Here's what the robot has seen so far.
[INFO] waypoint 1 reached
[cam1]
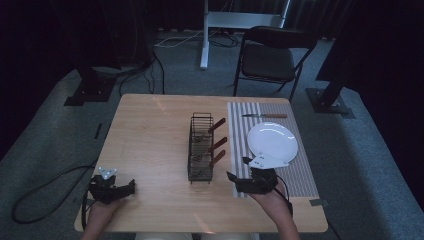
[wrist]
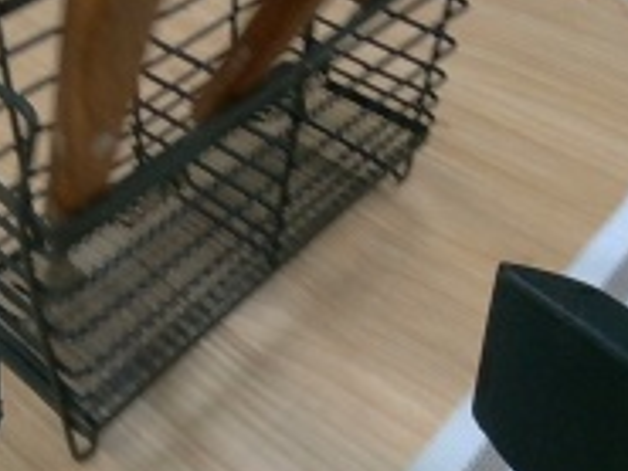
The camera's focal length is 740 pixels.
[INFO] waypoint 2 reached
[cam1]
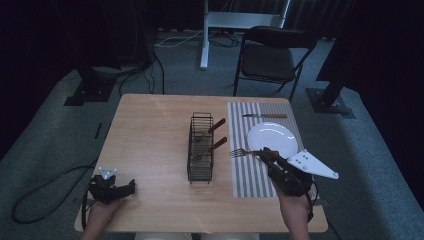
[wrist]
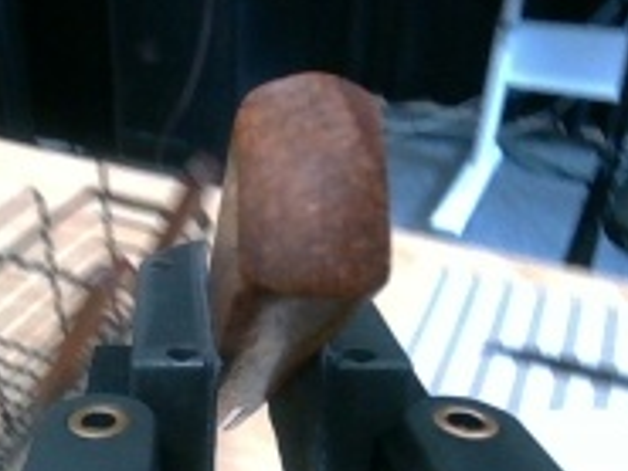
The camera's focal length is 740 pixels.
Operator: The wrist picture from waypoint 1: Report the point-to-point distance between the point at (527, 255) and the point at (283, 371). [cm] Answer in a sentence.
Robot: The point at (283, 371) lies at a distance from the point at (527, 255) of about 12.5 centimetres.
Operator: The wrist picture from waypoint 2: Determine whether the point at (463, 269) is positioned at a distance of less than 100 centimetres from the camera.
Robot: Yes
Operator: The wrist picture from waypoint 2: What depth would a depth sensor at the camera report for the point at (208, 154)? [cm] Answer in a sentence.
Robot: Measured from the camera, the point at (208, 154) is 170.2 centimetres away.
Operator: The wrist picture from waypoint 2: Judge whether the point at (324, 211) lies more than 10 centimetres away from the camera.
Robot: No
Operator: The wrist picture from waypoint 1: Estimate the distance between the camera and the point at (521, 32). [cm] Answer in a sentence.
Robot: The camera is separated from the point at (521, 32) by 47.4 centimetres.
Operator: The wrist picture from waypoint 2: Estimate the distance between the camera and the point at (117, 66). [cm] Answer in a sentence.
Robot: The z-distance from the camera to the point at (117, 66) is 157.5 centimetres.
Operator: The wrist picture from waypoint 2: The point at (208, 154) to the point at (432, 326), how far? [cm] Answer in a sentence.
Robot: As the crow flies, the point at (208, 154) to the point at (432, 326) is 124.0 centimetres.
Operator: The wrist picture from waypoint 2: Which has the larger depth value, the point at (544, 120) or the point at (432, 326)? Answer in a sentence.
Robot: From the camera's viewpoint, the farther of the point at (544, 120) and the point at (432, 326) is the point at (544, 120).
